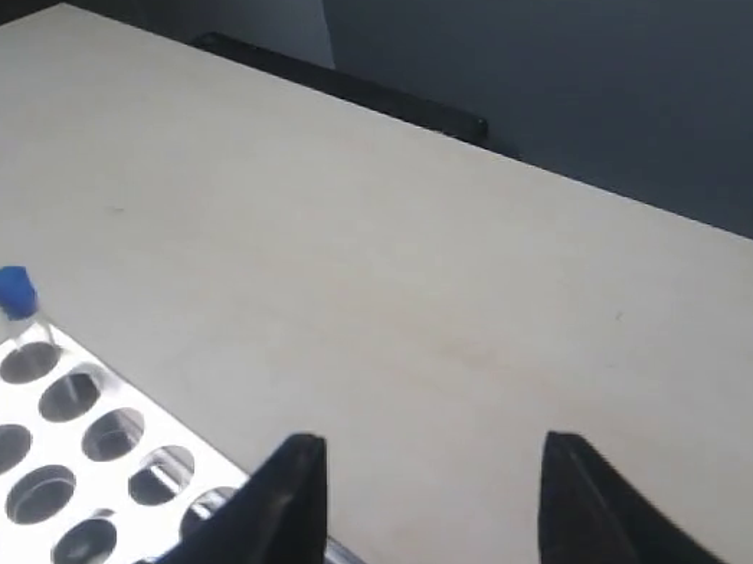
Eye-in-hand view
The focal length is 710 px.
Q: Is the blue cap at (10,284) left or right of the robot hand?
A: left
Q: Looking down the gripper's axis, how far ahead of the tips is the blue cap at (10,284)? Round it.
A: around 12 centimetres
